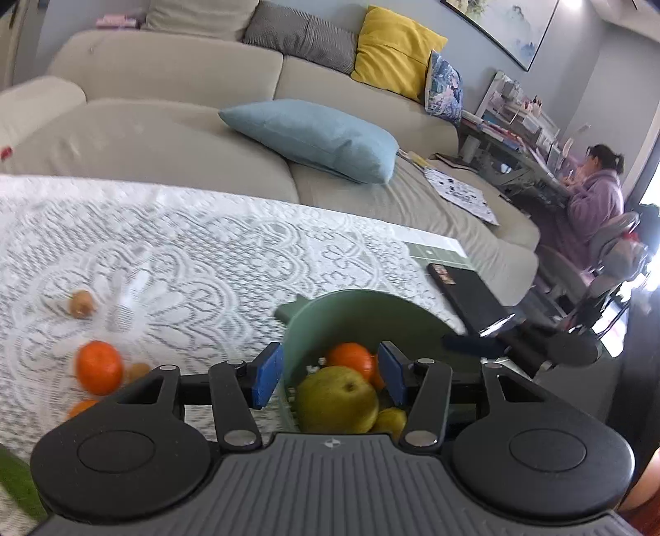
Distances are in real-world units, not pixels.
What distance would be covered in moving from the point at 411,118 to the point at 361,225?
99.2cm

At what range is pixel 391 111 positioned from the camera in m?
1.224

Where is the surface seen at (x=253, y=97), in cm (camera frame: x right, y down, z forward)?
(-29.6, -67.1, 99.4)

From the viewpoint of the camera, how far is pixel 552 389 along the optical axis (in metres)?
0.139

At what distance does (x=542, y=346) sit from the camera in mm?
177

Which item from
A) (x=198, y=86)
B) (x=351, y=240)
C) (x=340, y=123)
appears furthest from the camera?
(x=198, y=86)

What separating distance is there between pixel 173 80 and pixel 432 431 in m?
1.235

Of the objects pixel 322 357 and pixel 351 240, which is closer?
pixel 322 357

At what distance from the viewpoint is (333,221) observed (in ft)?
1.798

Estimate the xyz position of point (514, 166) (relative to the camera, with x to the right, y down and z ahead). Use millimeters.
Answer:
(941, -563, 1319)

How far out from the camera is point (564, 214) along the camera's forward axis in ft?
3.970

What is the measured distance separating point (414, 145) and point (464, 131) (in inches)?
15.54

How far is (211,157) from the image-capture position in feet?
1.872

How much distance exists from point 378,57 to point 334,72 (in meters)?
0.220

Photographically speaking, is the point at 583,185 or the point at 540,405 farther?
the point at 583,185

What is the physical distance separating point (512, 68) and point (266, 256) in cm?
196.5

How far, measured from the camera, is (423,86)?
123.5cm

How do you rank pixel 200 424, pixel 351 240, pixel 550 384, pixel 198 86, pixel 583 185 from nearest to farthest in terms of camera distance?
pixel 550 384 < pixel 200 424 < pixel 351 240 < pixel 198 86 < pixel 583 185

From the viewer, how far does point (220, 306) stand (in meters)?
0.307

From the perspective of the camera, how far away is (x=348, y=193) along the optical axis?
2.257 feet

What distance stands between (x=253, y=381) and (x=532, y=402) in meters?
0.090

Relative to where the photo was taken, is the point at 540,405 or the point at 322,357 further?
the point at 322,357

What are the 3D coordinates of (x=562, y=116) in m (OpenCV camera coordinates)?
(1.720, -1.181, 1.577)
